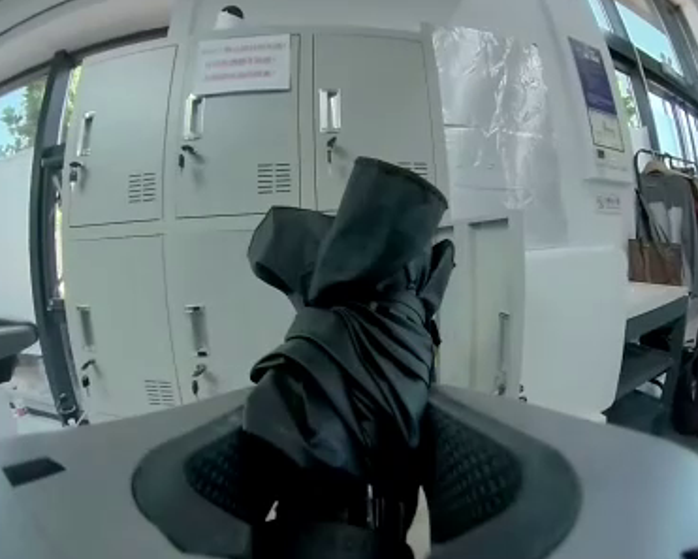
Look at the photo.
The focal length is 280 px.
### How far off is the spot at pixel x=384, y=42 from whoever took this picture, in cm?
approximately 53.3 centimetres

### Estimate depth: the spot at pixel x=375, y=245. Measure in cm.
approximately 10.1 centimetres

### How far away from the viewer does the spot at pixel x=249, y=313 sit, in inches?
approximately 22.5 inches

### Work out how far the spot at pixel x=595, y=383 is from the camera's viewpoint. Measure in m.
approximately 0.641 metres

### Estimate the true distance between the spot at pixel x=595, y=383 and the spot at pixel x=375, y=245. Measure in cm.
approximately 92.5 centimetres

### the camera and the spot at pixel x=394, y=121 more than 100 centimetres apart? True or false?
false

